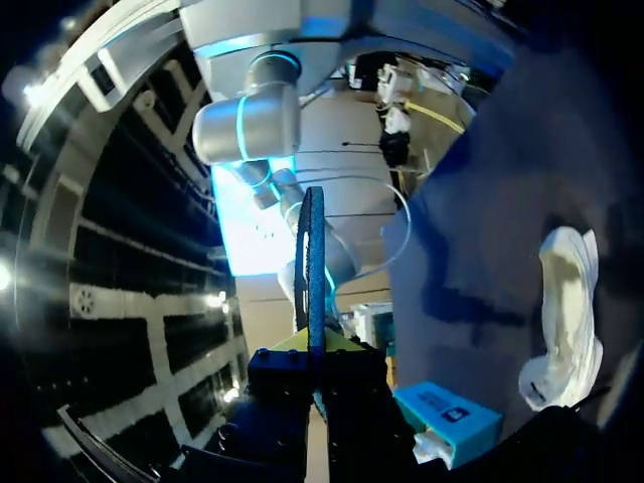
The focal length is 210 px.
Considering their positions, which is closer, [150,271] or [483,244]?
[483,244]

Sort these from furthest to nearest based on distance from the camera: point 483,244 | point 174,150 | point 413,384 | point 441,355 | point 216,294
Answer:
1. point 216,294
2. point 174,150
3. point 413,384
4. point 441,355
5. point 483,244

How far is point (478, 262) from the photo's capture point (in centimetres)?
37.5

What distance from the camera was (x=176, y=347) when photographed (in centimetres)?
371.5

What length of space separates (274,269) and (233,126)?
1601mm

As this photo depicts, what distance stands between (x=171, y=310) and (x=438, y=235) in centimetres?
521.6

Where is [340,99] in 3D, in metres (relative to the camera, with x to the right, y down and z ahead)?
(0.282, -2.006, 2.386)

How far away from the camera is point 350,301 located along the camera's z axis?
2.126 meters

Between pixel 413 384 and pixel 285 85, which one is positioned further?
pixel 413 384

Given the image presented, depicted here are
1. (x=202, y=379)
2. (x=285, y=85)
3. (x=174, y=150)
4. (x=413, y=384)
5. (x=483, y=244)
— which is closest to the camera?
(x=285, y=85)

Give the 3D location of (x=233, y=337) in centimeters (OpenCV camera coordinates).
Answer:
(-284.3, 301.2, 619.2)

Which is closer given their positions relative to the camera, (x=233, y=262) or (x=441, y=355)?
(x=441, y=355)

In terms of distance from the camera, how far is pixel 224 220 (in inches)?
61.25

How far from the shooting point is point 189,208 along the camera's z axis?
4.801 m

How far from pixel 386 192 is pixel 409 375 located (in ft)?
6.498

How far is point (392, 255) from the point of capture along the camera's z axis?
35.16 inches

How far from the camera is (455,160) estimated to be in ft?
1.364

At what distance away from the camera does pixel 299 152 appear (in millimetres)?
2285

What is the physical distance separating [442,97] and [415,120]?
53.7 cm

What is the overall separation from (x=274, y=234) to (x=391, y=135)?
64.69 inches

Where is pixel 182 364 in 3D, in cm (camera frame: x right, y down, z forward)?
(-328.7, 283.1, 373.3)

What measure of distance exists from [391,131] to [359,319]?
1942mm

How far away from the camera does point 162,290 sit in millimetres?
3687
